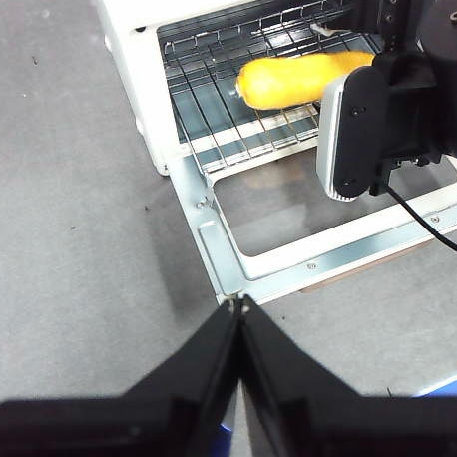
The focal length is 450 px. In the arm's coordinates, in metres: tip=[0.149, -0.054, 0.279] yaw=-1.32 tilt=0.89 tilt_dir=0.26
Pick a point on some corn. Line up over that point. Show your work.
Corn: pixel (296, 78)
Spot straight below the gripper: (247, 432)
Offset right in the image ≈ 0.047 m
Offset up in the image ≈ 0.265 m
Image right, in the arm's axes = (cos(yaw), sin(yaw)) = (cos(-1.32), sin(-1.32)) = (0.248, -0.969)
Image up, in the arm's axes = (-sin(yaw), cos(yaw)) = (0.969, 0.248)
Move = offset right · image right + offset up · image up = 0.047 · (0.248, -0.969) + 0.265 · (0.969, 0.248) = (0.268, 0.020) m
Target = tip + move = (0.149, -0.054) + (0.268, 0.020) = (0.417, -0.034) m
Length of the move = √(0.268² + 0.020²) = 0.269 m
Lined up to begin with (within 0.02 m)? 0.269 ≥ 0.02, so no
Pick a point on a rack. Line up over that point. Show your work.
Rack: pixel (212, 108)
Spot straight below the gripper: (247, 432)
Offset right in the image ≈ -0.030 m
Offset up in the image ≈ 0.286 m
Image right, in the arm's axes = (cos(yaw), sin(yaw)) = (cos(-1.32), sin(-1.32)) = (0.248, -0.969)
Image up, in the arm's axes = (-sin(yaw), cos(yaw)) = (0.969, 0.248)
Move = offset right · image right + offset up · image up = -0.030 · (0.248, -0.969) + 0.286 · (0.969, 0.248) = (0.270, 0.100) m
Target = tip + move = (0.149, -0.054) + (0.270, 0.100) = (0.419, 0.046) m
Length of the move = √(0.270² + 0.100²) = 0.288 m
Lined up to begin with (within 0.02 m)? 0.288 ≥ 0.02, so no
